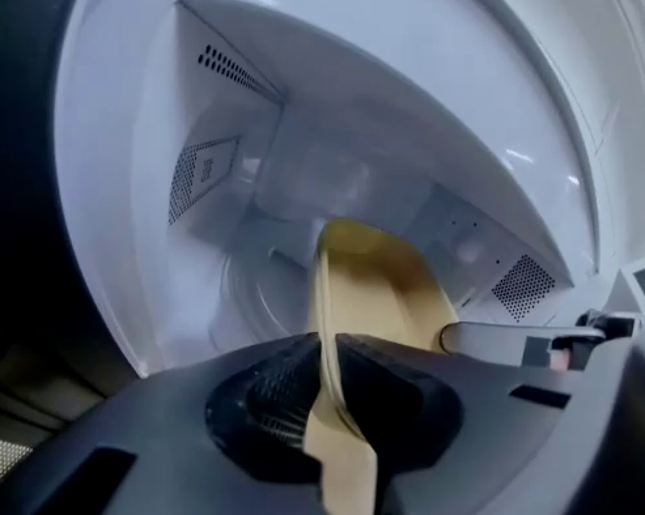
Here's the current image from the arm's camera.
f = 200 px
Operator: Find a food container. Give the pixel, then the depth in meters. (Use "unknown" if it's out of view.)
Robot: x=374, y=292, 0.182 metres
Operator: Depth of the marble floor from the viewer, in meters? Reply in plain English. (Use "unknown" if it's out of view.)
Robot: unknown
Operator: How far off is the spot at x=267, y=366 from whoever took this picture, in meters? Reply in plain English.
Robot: The picture puts the spot at x=267, y=366 at a depth of 0.074 metres.
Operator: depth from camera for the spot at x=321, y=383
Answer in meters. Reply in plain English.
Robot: Relative to the camera, the spot at x=321, y=383 sits at a depth of 0.107 metres.
